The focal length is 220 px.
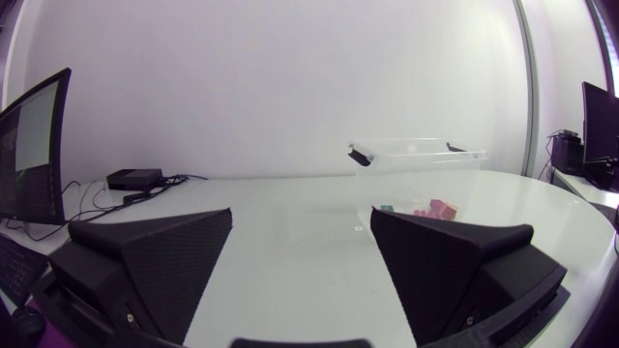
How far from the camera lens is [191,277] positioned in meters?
0.07

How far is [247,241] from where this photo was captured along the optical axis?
1.331 ft

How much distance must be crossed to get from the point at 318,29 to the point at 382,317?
0.82 meters

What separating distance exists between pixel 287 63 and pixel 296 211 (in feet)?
1.63

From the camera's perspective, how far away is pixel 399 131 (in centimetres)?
78.5

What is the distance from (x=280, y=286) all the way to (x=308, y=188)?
0.43 m

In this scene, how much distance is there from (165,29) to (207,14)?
0.19 metres

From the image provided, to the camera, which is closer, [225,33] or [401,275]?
[401,275]

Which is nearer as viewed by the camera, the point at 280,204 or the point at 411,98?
the point at 280,204

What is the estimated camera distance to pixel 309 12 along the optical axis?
668 mm

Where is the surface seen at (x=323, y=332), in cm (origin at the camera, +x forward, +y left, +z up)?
(20.1, -2.8, -21.0)

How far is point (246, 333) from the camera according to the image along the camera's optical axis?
198mm

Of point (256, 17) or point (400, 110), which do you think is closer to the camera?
point (256, 17)

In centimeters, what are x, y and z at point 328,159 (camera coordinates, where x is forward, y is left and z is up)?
(79.9, -10.2, -0.5)

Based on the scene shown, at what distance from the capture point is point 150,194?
0.60 meters

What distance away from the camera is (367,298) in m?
0.25

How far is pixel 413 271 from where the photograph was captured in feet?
0.21

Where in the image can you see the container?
[416,154]
